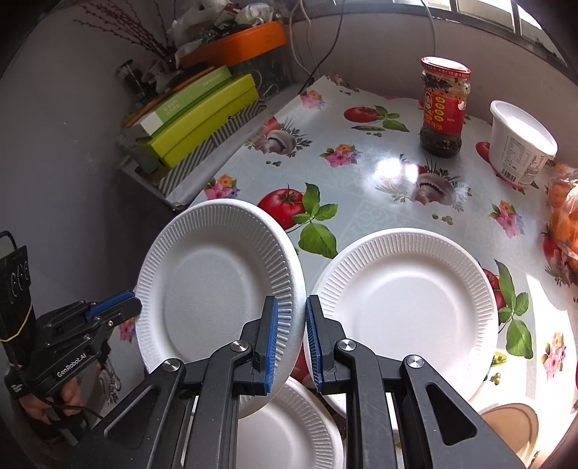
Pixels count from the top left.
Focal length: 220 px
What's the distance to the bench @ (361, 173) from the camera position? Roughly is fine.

26 centimeters.

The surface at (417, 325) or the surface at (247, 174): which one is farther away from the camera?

The surface at (247, 174).

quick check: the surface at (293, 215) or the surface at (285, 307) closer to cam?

The surface at (285, 307).

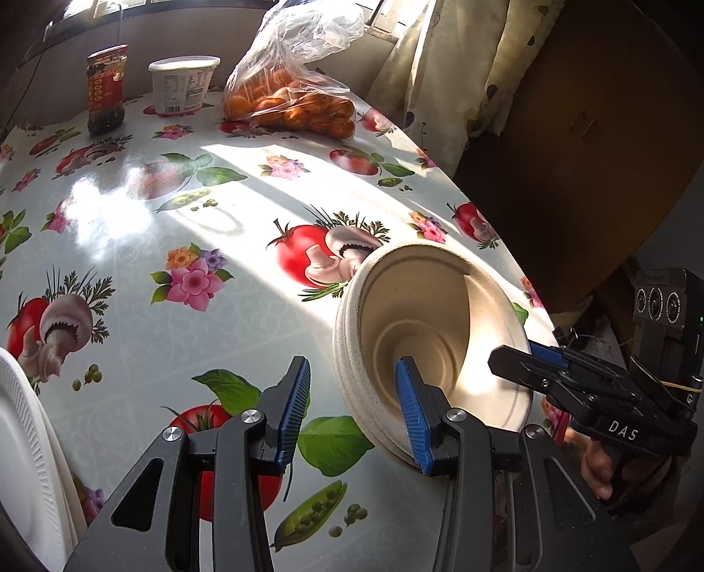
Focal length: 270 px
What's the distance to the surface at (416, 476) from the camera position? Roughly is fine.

14 centimeters.

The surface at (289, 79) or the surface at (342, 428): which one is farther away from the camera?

The surface at (289, 79).

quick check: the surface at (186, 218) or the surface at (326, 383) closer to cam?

The surface at (326, 383).

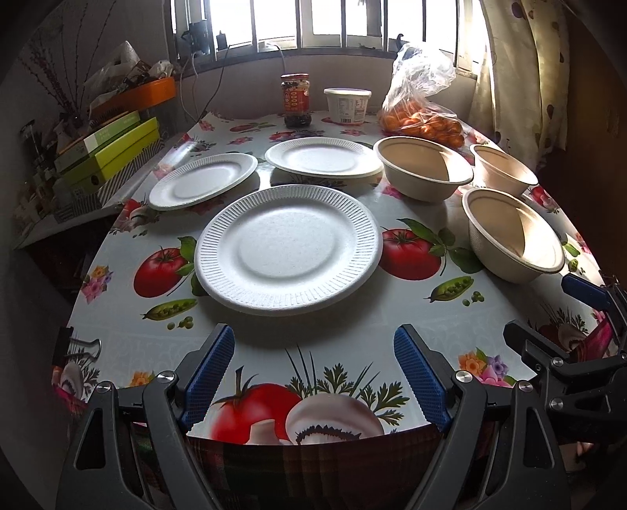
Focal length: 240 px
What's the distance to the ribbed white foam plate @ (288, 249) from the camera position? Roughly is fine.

22 centimeters.

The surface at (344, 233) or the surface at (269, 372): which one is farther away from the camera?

The surface at (344, 233).

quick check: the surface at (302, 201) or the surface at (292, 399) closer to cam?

The surface at (292, 399).

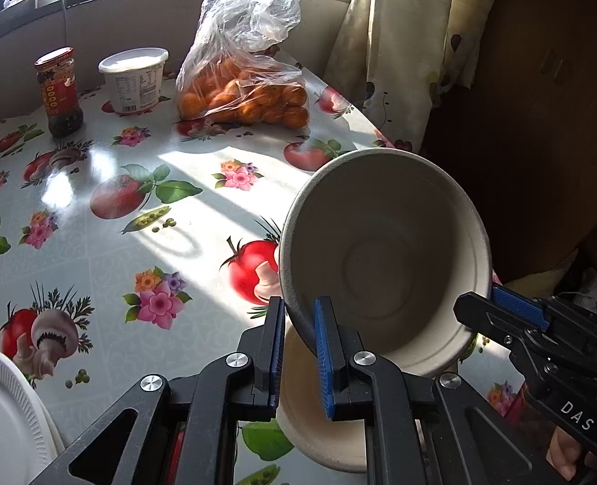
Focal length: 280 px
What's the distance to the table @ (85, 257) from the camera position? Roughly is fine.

21 centimeters.

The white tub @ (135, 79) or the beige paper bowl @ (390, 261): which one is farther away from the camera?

The white tub.

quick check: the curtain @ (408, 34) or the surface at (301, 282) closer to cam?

The surface at (301, 282).

